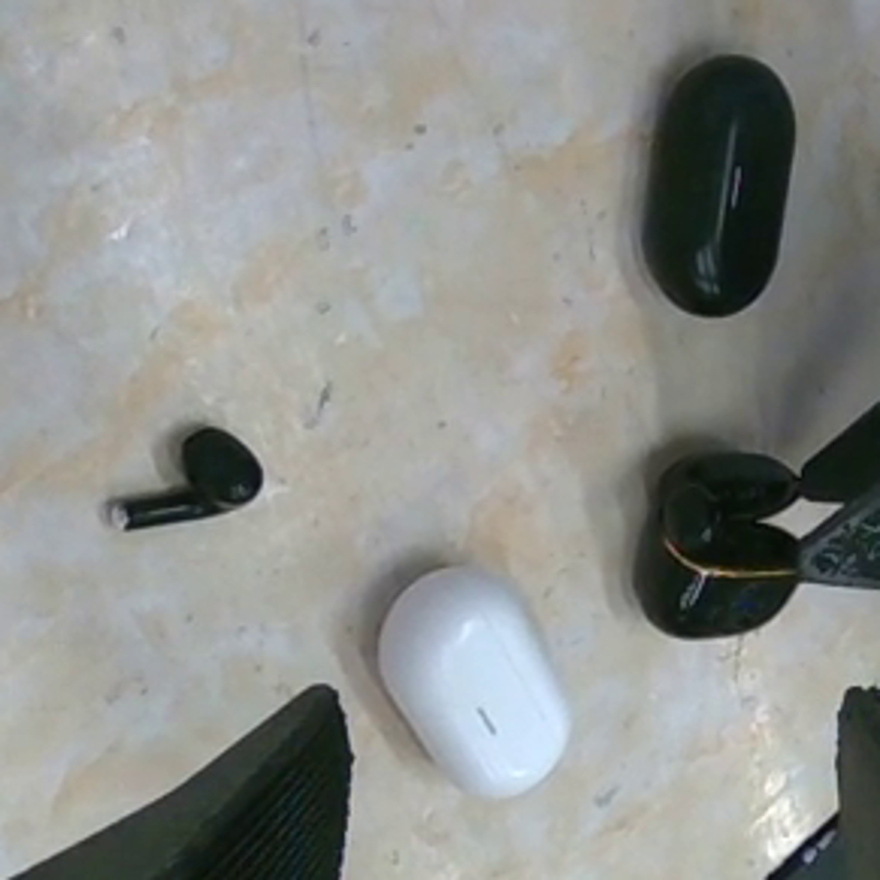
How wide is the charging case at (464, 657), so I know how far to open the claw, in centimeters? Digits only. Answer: 3.8
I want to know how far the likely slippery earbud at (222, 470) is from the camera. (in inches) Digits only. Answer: 11.0
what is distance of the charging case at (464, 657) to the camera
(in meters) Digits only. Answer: 0.315
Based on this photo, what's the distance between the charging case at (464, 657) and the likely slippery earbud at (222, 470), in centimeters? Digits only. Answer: 7.4
